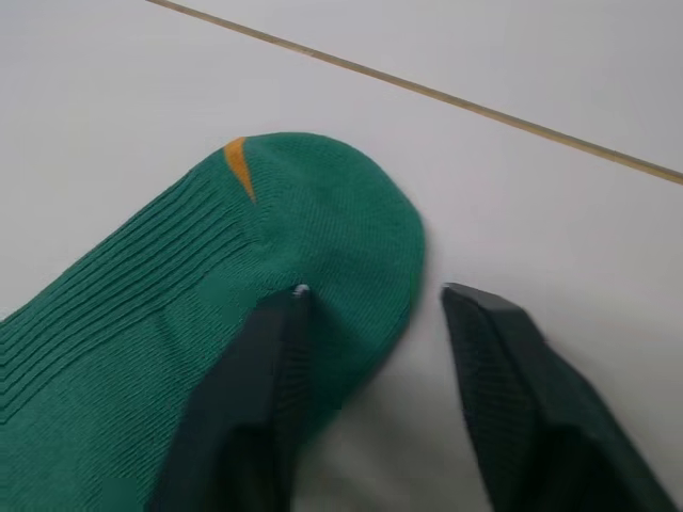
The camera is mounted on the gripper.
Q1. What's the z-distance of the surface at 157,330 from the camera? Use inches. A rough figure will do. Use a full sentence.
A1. The depth of the surface at 157,330 is 4 in.

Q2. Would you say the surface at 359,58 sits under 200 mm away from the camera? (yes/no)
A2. Yes

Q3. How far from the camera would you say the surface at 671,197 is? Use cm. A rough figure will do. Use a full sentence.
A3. In camera coordinates, the surface at 671,197 has a depth of 11 cm.

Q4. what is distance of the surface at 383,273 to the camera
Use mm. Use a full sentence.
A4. The distance from the camera to the surface at 383,273 is 101 mm.

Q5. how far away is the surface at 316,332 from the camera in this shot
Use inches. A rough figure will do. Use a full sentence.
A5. In this image, the depth of the surface at 316,332 is roughly 4 in.

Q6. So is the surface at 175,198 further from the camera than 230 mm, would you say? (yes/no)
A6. No

